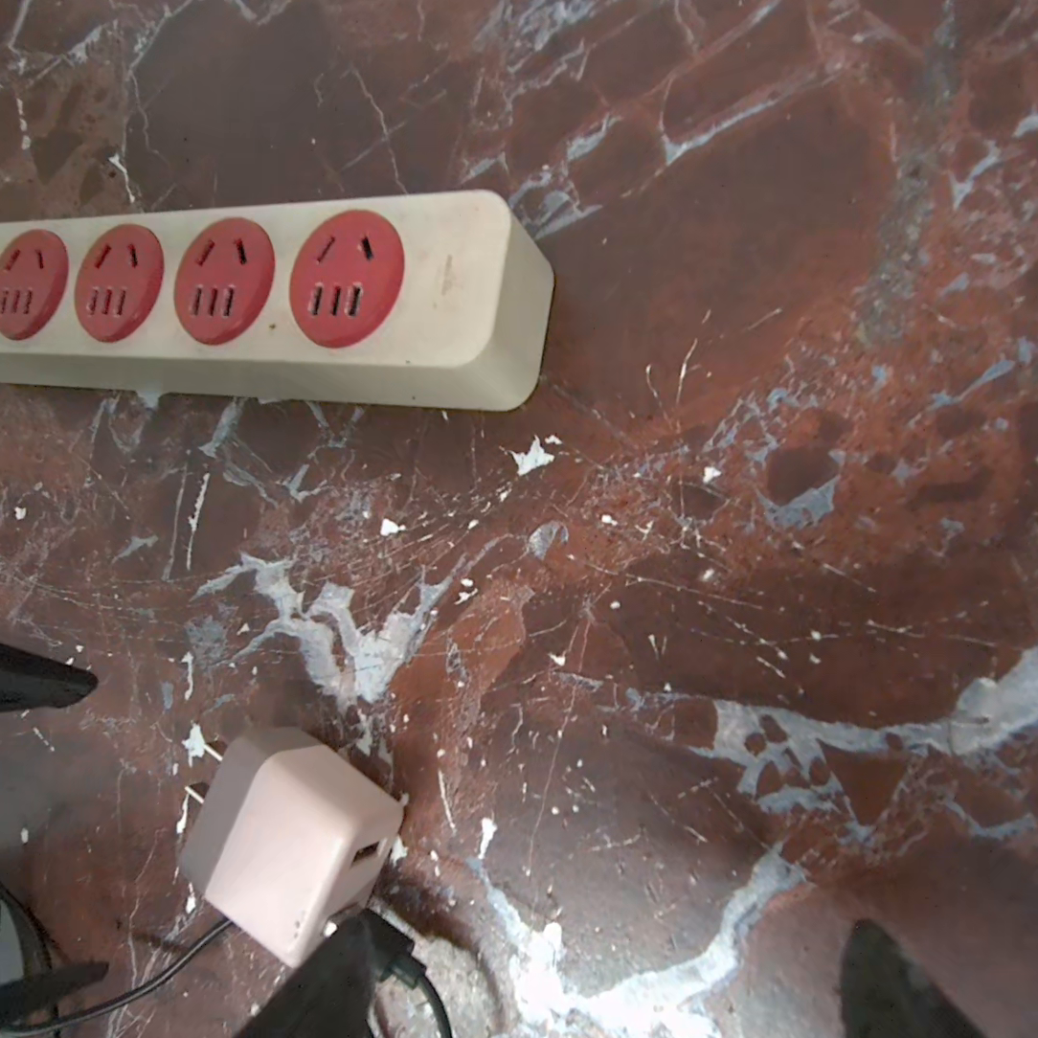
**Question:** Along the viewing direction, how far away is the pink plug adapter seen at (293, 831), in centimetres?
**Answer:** About 16.7 centimetres.

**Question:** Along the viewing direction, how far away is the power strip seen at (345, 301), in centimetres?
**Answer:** About 17.6 centimetres.

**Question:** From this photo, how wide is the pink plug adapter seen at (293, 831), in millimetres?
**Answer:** I'd put it at 51 millimetres.

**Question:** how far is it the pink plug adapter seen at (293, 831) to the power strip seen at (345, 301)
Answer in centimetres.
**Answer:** 13.2 centimetres or so.

